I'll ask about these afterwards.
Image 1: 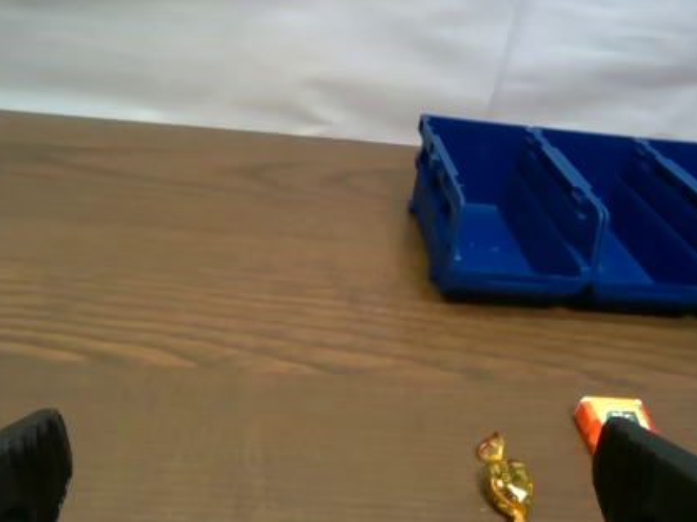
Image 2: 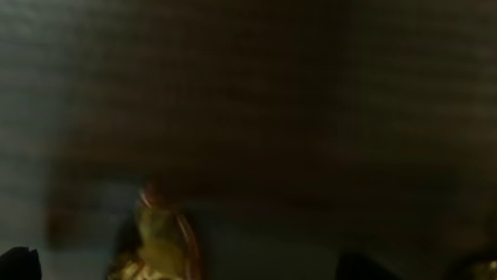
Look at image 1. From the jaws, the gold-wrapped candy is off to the right as seen in the photo.
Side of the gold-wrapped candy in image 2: left.
